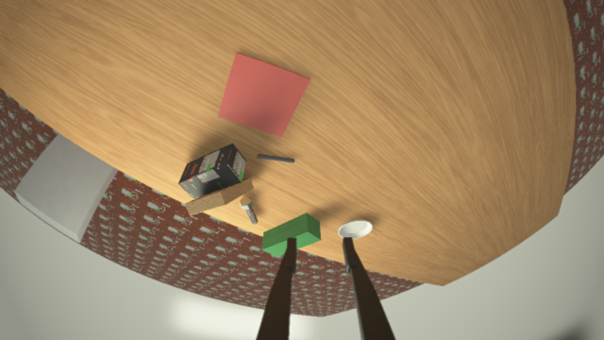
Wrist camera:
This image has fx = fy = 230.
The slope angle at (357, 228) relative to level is 1 deg.
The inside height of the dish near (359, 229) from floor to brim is 0.8 cm.
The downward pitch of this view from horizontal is 46 deg.
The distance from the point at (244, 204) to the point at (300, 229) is 10.2 cm.
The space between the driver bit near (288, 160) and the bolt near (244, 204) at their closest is 8.5 cm.
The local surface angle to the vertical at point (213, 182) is 90 deg.
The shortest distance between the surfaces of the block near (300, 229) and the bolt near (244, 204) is 4.3 cm.
